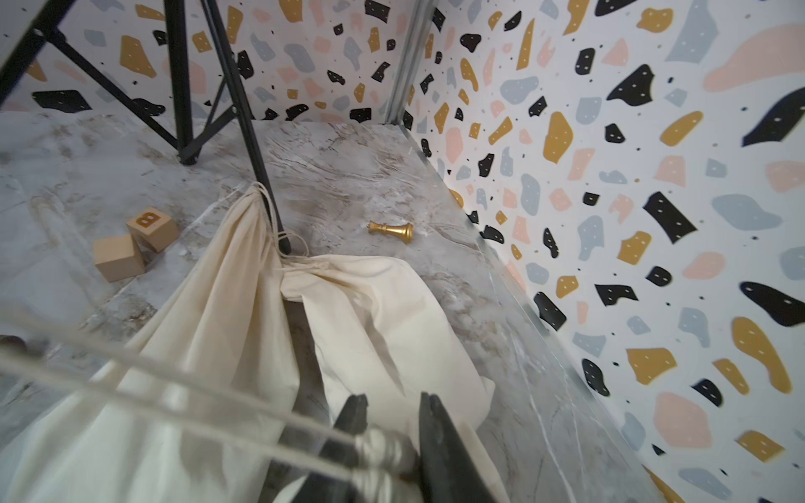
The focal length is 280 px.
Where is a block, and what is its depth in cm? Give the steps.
Pixel: (118, 257)
Edge pixels: (112, 237), (123, 278)
Size in pixels = sqrt((123 - 112)^2 + (278 - 237)^2) = 42 px
Physical size ≈ 4.0 cm
Depth = focal length * physical size / size in pixels = 280 * 4.0 / 42 = 26.7 cm
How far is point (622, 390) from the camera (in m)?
0.373
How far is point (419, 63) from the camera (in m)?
0.604
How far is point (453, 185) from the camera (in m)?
0.573
